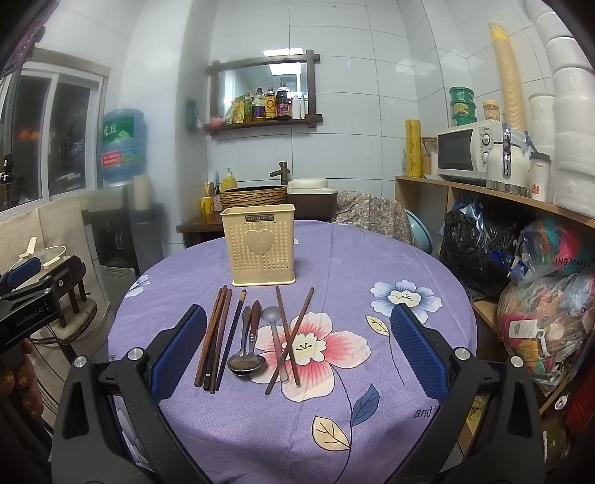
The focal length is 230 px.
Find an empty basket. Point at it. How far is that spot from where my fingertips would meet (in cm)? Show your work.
Where the fingertips would meet: at (300, 303), depth: about 12.9 cm
Empty basket: at (259, 246), depth: about 43.7 cm
Ahead = object depth - fingertip depth = 43.7 - 12.9 = 30.8 cm
Right of the fingertips: about -7.5 cm
Down from the fingertips: about -2.6 cm
Total distance = sqrt(ahead^2 + right^2 + down^2) = sqrt(30.8^2 + (-7.5)^2 + (-2.6)^2) = 31.8 cm
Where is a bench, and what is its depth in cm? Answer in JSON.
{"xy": [372, 428], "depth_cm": 16.0}
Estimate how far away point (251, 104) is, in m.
1.245
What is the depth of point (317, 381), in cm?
23.3
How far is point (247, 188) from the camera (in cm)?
135.9
